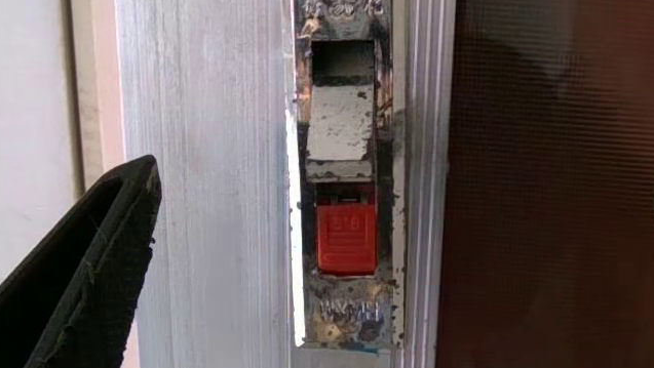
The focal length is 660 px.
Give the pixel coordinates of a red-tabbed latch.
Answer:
(347,237)

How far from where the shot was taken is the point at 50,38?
373mm

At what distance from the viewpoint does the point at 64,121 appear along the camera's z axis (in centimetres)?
38.4

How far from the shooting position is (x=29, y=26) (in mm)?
373

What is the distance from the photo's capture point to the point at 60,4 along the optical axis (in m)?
0.367
